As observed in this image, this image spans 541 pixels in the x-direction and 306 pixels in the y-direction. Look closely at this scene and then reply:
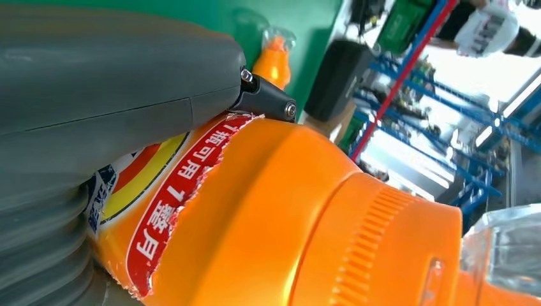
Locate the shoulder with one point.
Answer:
[267, 210]

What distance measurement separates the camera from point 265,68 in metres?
0.519
